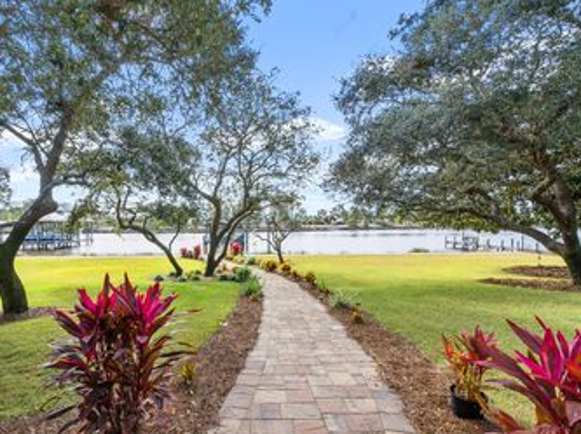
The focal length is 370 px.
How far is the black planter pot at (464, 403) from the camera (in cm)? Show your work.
Edges: (449, 393), (484, 416)
True size ≈ 30.7 cm
Size in pixels = √((484 − 449)² + (416 − 393)²) = 42 px
Depth = focal length × true size / size in pixels = 370 × 30.7 / 42 = 270.5 cm
